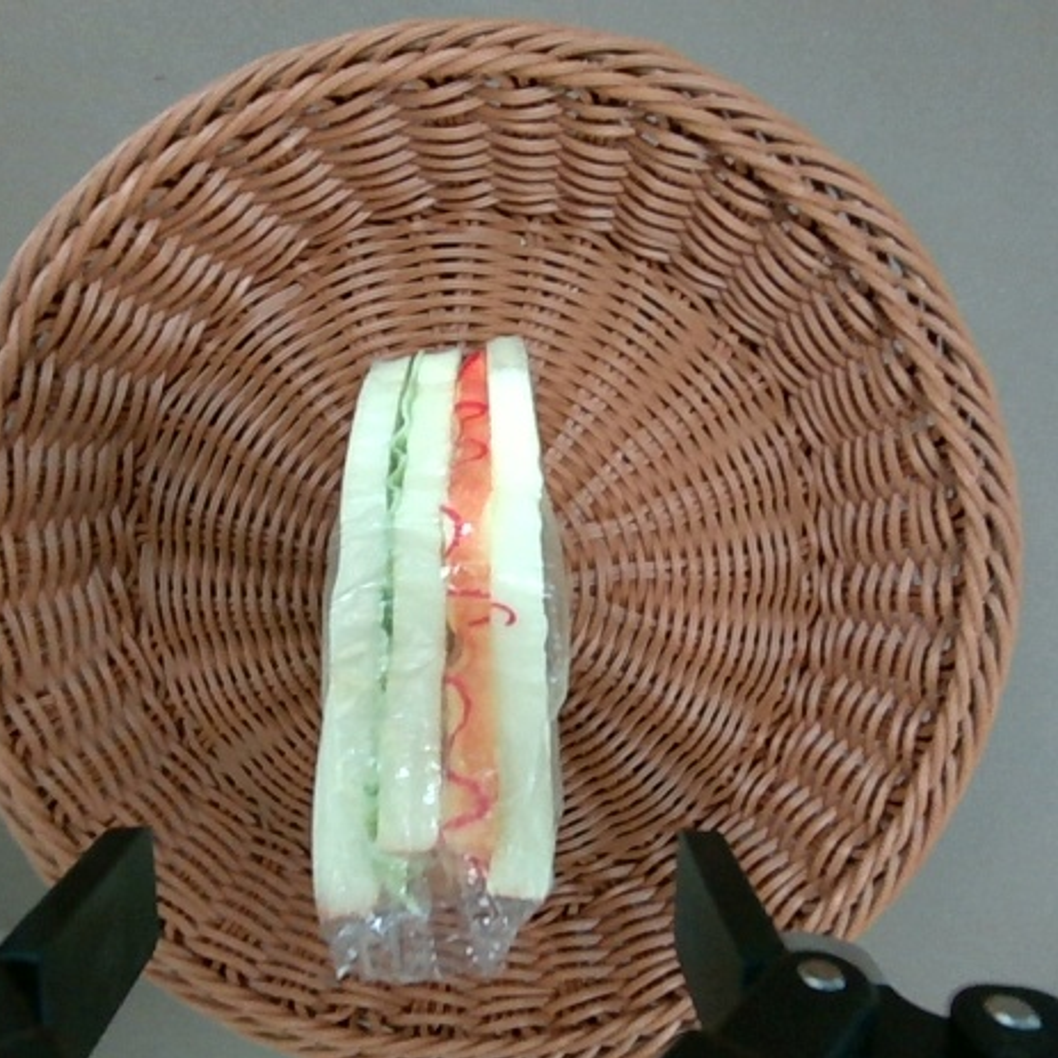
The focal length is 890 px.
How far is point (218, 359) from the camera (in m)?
0.27
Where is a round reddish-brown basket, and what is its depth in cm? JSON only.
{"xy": [784, 490], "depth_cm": 27.2}
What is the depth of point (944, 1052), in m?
0.10
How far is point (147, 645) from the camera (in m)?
0.28
